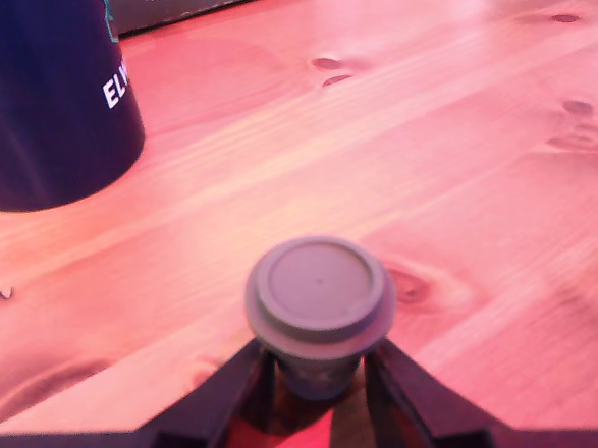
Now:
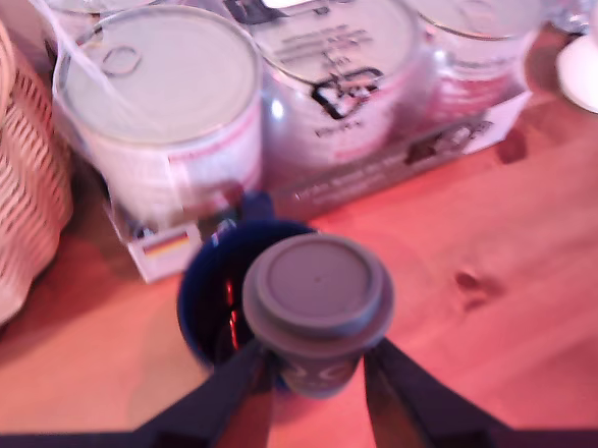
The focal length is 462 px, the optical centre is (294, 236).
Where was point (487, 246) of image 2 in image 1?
[349, 36]
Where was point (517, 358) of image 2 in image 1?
[392, 114]
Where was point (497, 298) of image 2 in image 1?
[364, 72]
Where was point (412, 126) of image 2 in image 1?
out of view
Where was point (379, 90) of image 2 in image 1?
out of view
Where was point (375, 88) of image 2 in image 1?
out of view
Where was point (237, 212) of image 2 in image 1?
out of view
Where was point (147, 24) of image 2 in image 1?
out of view
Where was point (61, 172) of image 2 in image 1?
out of view
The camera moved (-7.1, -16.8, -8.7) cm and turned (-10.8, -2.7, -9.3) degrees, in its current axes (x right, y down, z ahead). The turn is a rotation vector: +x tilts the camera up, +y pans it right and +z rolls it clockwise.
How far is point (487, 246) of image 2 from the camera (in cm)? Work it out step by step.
Same point in image 1: (349, 36)
Lens distortion: small
Corrected for the turn = (349, 36) rotated by (10.8, 2.7, 9.3) degrees = (421, -65)
Disparity in y = -65 - 246 = -311 px
Pixels from centre = -65 - 236 = -301 px
Depth = (focal length · move down - pixels from centre · move ahead) / disparity = (462 · (-16.8) - (-301) · (-8.7)) / (-311) = (-7761.6 - 2618.7) / (-311) = -10380.3 / (-311) = 33.4 cm
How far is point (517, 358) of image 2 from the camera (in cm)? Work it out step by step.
Same point in image 1: (392, 114)
Lens distortion: small
Corrected for the turn = (392, 114) rotated by (10.8, 2.7, 9.3) degrees = (450, 34)
Disparity in y = 34 - 358 = -324 px
Pixels from centre = 34 - 236 = -202 px
Depth = (focal length · move down - pixels from centre · move ahead) / disparity = (462 · (-16.8) - (-202) · (-8.7)) / (-324) = (-7761.6 - 1757.4) / (-324) = -9519 / (-324) = 29.4 cm
